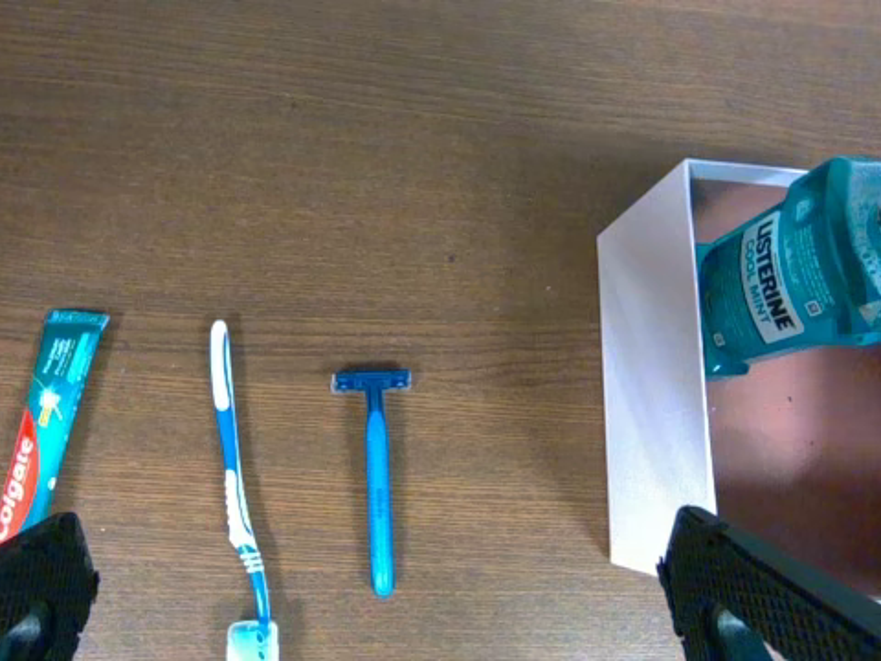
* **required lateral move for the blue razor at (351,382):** left
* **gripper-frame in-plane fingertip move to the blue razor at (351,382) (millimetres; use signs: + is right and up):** -17, -93
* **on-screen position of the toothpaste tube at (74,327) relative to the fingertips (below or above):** above
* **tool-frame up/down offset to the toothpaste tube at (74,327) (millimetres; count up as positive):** -63
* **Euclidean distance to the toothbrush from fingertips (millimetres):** 227
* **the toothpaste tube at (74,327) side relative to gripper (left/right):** left
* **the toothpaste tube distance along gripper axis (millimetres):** 211
